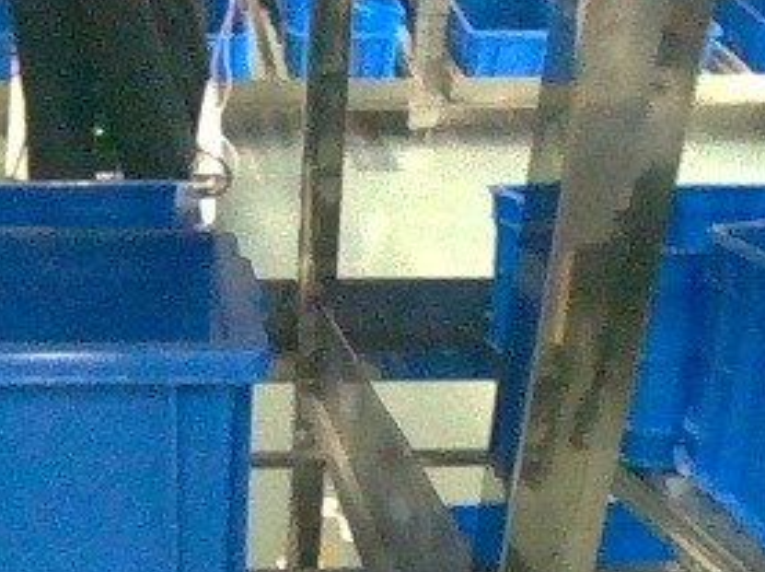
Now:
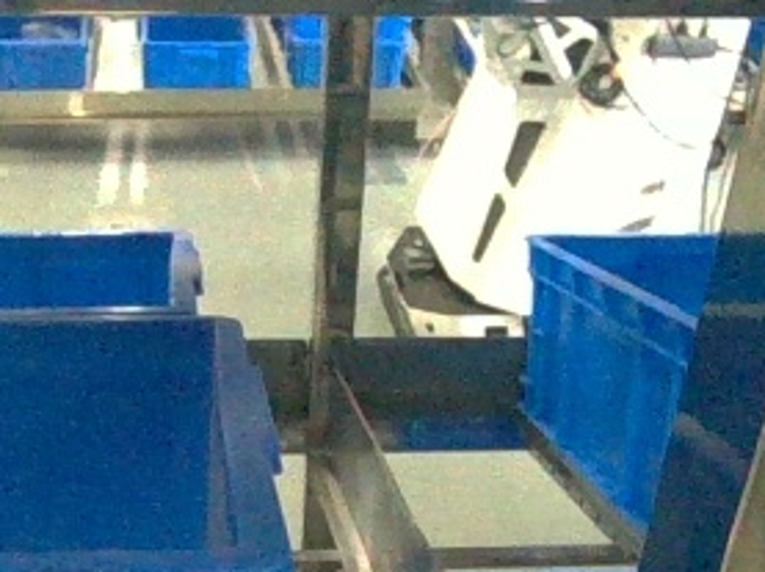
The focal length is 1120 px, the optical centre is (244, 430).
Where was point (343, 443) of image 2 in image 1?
[328, 367]
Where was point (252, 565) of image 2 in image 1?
[242, 348]
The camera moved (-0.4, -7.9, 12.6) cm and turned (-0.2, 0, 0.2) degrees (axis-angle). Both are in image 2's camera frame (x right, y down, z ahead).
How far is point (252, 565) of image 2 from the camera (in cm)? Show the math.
Match in image 1: (242, 348)
Lens distortion: small
With the camera's turn undone = (242, 348) rotated by (0.2, 0, -0.2) degrees = (242, 344)
Parallax in y = 344 − 565 = -221 px
Pixels from centre = 344 − 430 = -86 px
Depth = (focal length × move down − pixels from centre × move ahead) ÷ parallax = (1120 × (-7.9) − (-86) × 12.6) ÷ (-221) = (-8848 − (-1083.6)) ÷ (-221) = -7764.4 ÷ (-221) = 35.1 cm
